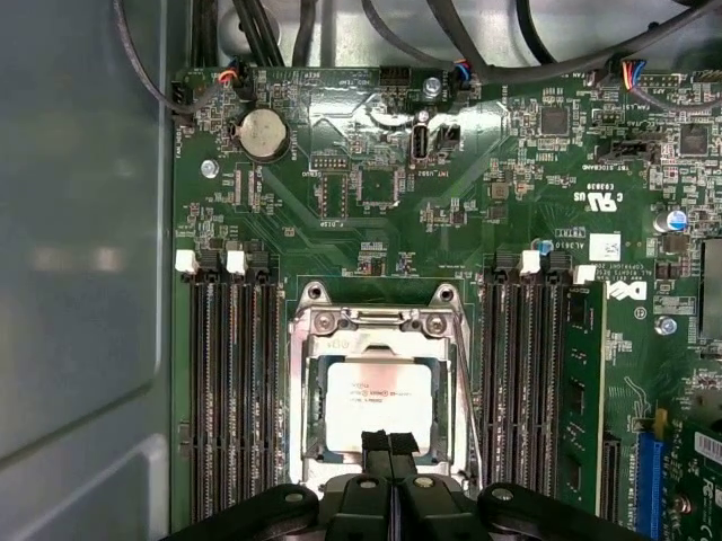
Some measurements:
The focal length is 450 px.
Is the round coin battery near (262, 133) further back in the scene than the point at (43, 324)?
Yep

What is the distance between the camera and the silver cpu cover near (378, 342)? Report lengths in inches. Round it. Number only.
7

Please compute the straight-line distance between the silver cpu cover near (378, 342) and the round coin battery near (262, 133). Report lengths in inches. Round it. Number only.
4

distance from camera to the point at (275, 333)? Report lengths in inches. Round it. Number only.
7

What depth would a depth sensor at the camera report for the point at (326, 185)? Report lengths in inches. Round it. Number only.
7

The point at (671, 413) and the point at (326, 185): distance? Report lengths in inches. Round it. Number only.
7

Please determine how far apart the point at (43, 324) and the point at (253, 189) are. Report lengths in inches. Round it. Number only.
4

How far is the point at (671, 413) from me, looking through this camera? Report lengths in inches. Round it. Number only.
7

